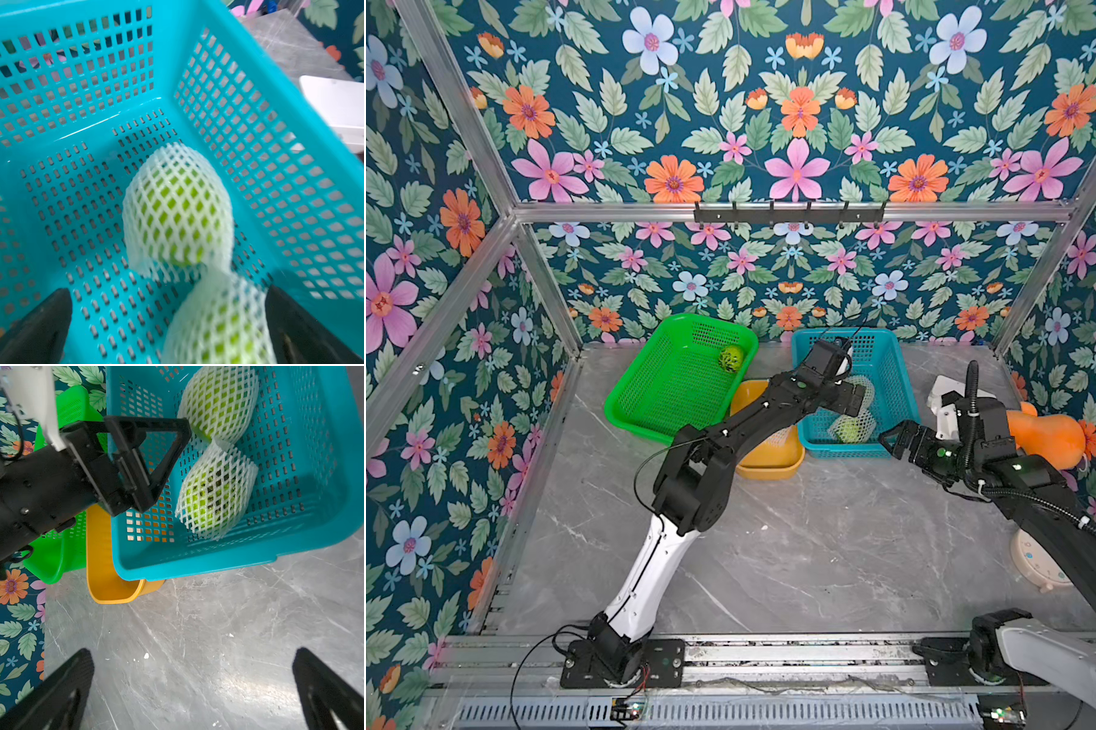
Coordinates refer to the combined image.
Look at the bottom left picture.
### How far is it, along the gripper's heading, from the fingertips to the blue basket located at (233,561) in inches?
About 3 in

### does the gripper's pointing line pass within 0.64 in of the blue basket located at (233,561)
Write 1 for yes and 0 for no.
0

